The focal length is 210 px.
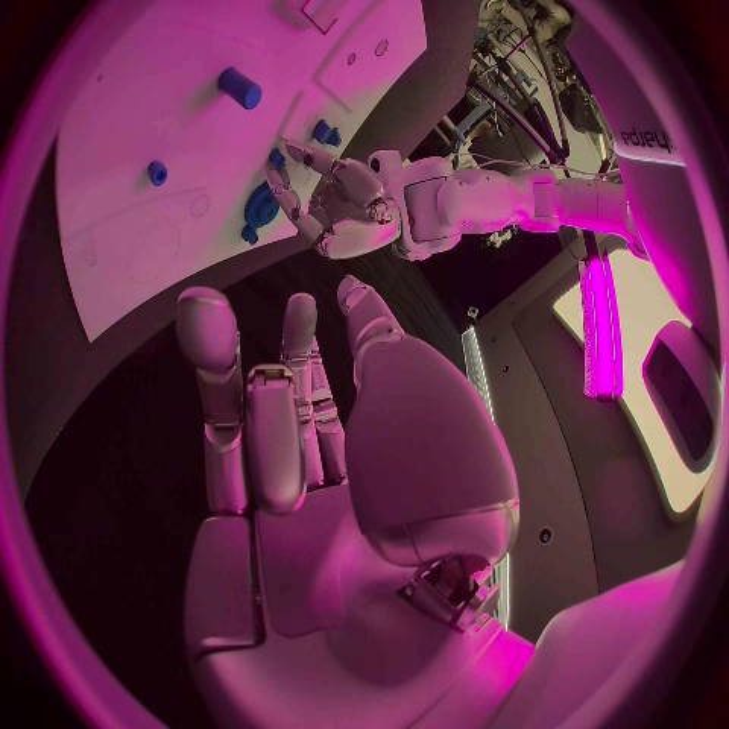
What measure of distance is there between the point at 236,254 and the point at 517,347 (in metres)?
2.646

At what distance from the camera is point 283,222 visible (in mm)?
329

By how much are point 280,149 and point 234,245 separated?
0.130 meters

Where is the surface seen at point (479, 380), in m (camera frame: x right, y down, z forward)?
(1.408, 0.162, 2.144)

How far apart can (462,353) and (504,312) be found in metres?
0.803

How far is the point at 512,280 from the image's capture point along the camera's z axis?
245.1 centimetres

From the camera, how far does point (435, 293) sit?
2.590 metres

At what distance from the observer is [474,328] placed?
2.707m

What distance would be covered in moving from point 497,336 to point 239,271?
111.33 inches

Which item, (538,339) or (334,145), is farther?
(538,339)

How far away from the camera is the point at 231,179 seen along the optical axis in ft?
0.540

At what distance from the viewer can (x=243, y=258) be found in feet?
1.021

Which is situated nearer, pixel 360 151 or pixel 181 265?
pixel 181 265

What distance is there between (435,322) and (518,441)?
4.472ft

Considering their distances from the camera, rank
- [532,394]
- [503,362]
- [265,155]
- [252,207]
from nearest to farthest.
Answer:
[265,155] < [252,207] < [532,394] < [503,362]

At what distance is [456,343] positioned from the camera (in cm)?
254.8

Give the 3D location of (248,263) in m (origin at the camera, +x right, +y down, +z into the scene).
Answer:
(-0.207, -0.150, 0.336)

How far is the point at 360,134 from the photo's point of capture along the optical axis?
0.282m

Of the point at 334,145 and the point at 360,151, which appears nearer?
the point at 334,145

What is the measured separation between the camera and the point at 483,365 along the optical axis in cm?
220.4

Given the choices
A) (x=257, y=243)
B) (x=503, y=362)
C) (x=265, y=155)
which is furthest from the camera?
(x=503, y=362)

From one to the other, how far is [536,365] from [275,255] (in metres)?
2.388

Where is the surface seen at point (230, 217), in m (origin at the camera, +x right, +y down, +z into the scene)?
(-0.164, -0.149, 0.206)
